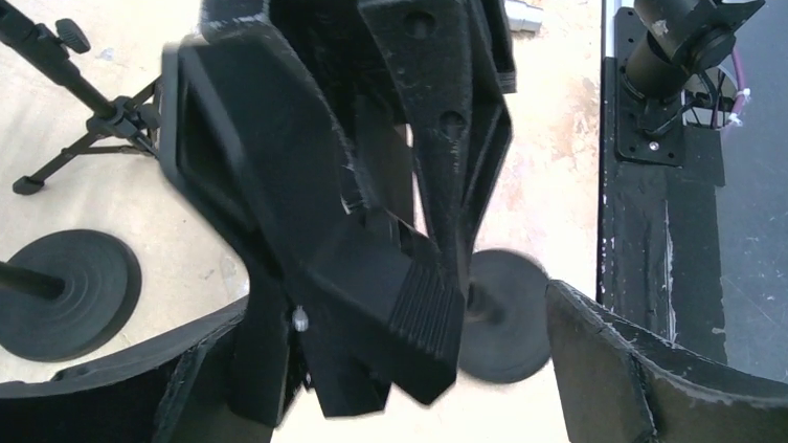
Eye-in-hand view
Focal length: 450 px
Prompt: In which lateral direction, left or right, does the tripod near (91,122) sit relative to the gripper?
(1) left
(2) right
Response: 1

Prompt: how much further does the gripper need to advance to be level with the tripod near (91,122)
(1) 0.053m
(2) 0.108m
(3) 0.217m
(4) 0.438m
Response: 3

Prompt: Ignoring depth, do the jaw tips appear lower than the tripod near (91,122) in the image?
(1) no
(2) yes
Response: 2

